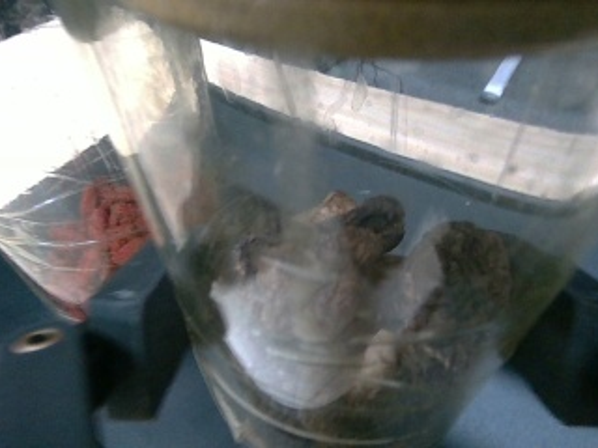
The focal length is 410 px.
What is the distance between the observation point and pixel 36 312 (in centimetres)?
17.1

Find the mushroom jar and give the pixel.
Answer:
[346, 280]

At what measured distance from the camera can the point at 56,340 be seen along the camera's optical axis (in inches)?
2.44

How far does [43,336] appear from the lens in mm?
63

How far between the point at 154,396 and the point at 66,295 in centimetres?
5.3

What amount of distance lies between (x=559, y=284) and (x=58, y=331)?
8.5 cm

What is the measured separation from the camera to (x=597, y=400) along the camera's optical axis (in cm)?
7.0

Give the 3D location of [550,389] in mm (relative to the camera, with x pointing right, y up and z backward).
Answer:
(46, -30, -73)

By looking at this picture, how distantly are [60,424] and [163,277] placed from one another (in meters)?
0.03

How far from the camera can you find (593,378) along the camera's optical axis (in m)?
0.07

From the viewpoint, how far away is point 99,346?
0.07 m

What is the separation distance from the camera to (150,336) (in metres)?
0.07

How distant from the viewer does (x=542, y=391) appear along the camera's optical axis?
75mm

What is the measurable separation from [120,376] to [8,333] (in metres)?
0.13

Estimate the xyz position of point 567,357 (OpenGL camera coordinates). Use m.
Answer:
(0.046, -0.023, -0.069)
